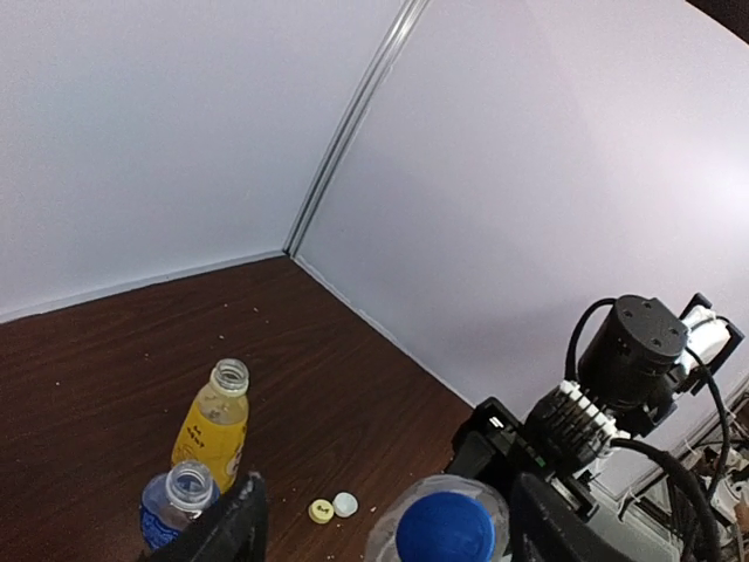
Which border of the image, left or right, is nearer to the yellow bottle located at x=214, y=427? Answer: Left.
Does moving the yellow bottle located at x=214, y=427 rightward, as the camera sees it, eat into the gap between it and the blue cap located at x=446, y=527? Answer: Yes.
